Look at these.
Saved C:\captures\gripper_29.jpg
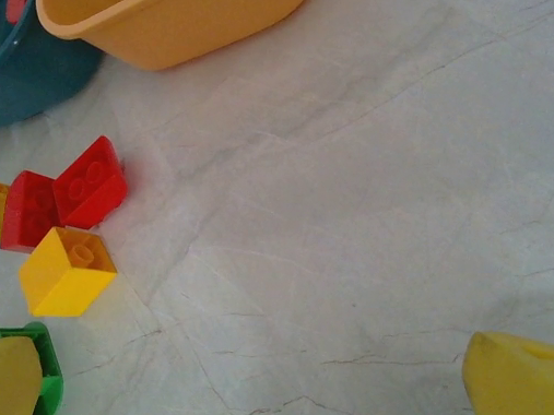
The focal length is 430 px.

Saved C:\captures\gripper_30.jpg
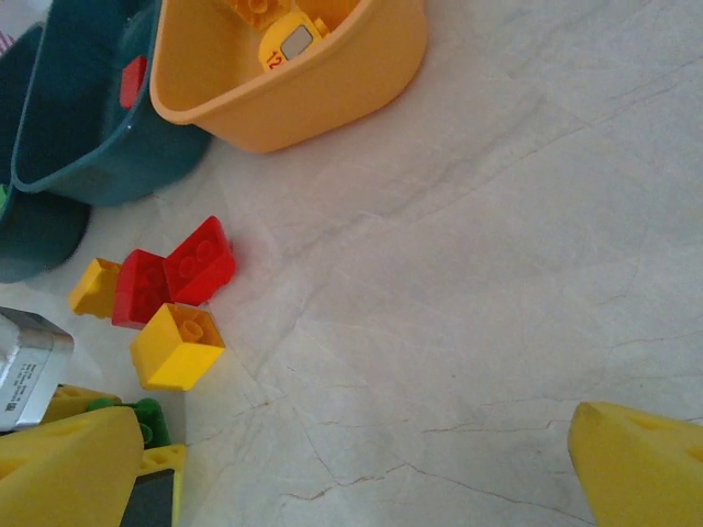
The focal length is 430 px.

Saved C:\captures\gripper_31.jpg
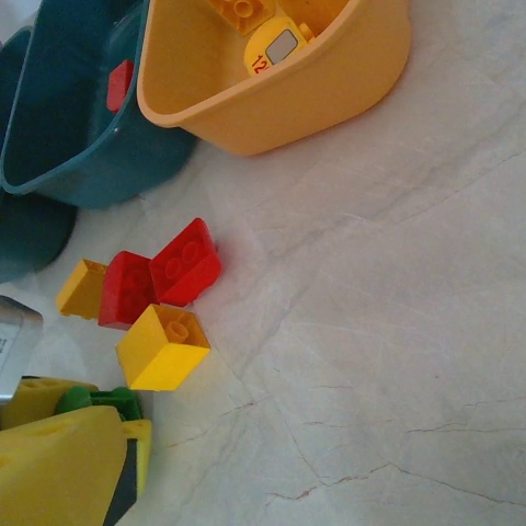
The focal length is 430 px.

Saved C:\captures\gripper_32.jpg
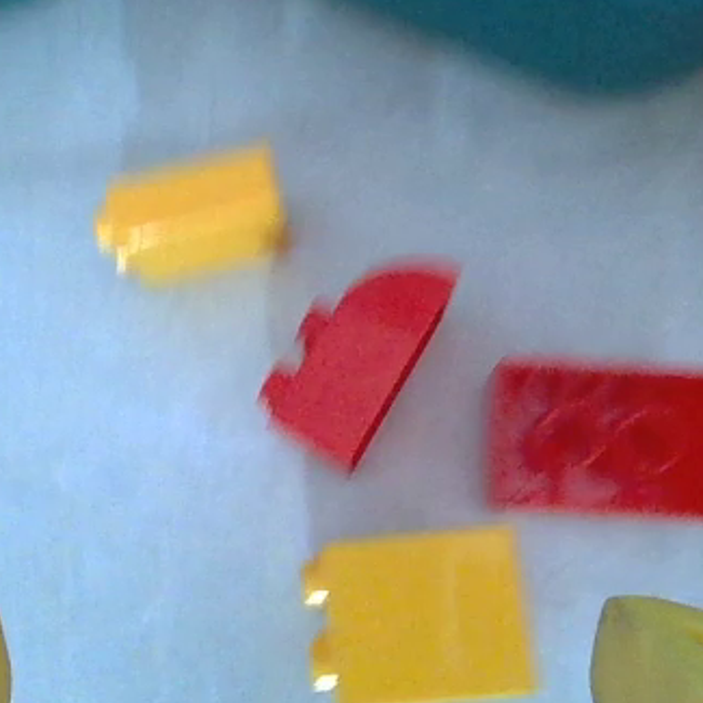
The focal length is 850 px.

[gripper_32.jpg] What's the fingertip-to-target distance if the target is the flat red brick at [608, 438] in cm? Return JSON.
{"value_cm": 10.8}
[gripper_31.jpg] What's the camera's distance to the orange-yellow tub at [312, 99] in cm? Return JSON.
{"value_cm": 21.8}
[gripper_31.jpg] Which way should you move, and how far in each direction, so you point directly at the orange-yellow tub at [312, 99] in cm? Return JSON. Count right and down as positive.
{"right_cm": -1.0, "down_cm": -5.1}
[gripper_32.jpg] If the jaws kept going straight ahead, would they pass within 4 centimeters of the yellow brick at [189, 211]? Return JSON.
{"value": true}
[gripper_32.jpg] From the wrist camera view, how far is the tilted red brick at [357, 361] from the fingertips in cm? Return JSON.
{"value_cm": 8.9}
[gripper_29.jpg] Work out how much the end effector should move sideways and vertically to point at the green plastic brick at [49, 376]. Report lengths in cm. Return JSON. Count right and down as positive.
{"right_cm": -11.3, "down_cm": 12.8}
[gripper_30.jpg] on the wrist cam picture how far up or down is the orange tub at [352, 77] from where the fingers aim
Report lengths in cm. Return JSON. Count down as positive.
{"down_cm": -6.2}
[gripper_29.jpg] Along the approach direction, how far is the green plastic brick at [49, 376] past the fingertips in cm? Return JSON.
{"value_cm": 10.5}
